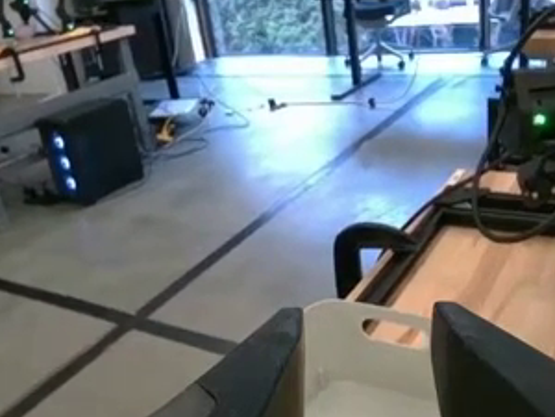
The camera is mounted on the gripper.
Query: Given the spot at pixel (537,151) and the spot at pixel (128,97), return the one closer to the camera.
Result: spot at pixel (537,151)
Query: Given the spot at pixel (169,195) and the spot at pixel (448,204), return the one closer to the camera.
Result: spot at pixel (448,204)
Query: Given the spot at pixel (480,32) and the spot at pixel (137,347), return the one closer to the camera.
Result: spot at pixel (137,347)
Query: the camera and the spot at pixel (369,262) more than 2 ft apart?
Result: Yes.
Query: Distance from the spot at pixel (128,97) to the spot at pixel (369,262)? (Unit: feet)
Result: 10.3
